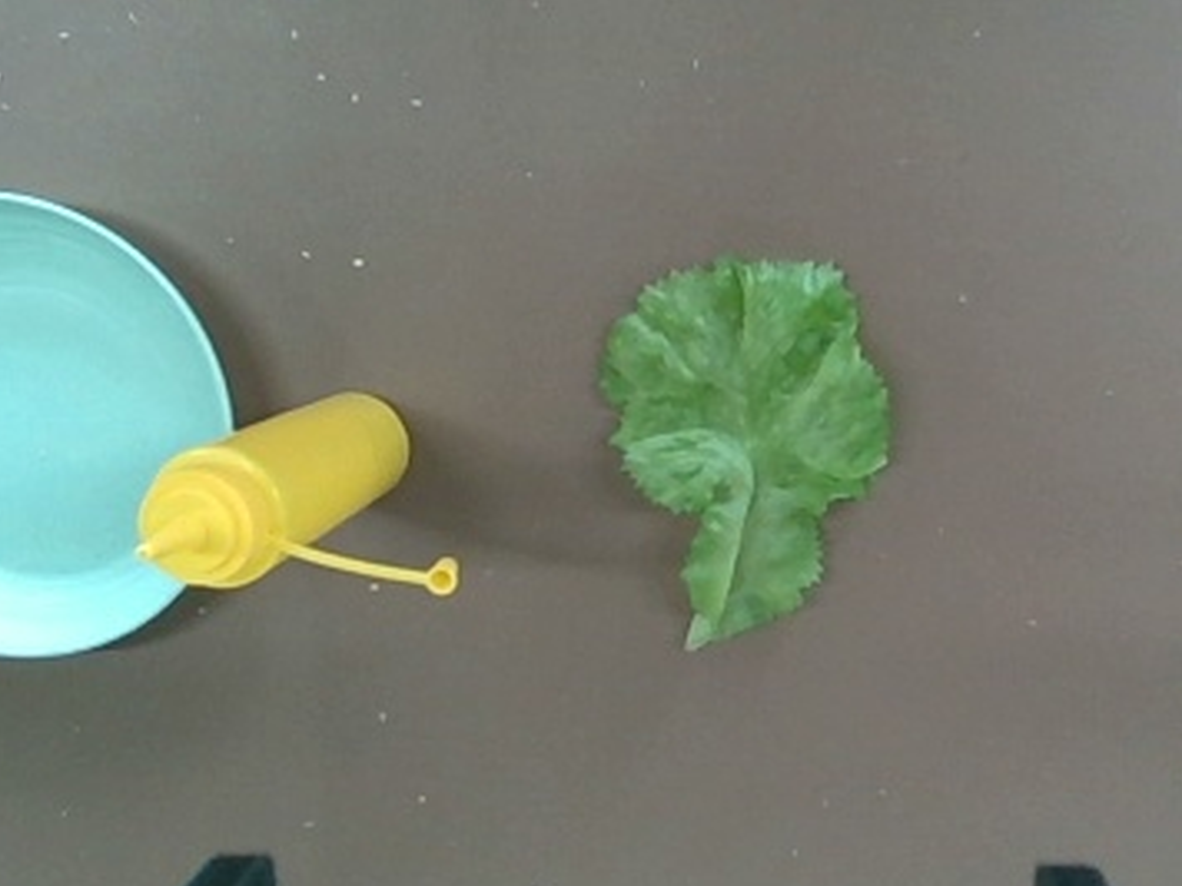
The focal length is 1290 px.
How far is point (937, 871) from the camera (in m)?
0.582
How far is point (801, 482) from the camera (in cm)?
54.3
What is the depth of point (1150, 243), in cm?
53.2
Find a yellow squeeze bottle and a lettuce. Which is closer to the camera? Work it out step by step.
Yellow squeeze bottle: at (237, 506), depth ≈ 40.7 cm
Lettuce: at (748, 396), depth ≈ 53.8 cm
Compare the depths: 40.7 < 53.8
Closer to the camera: yellow squeeze bottle
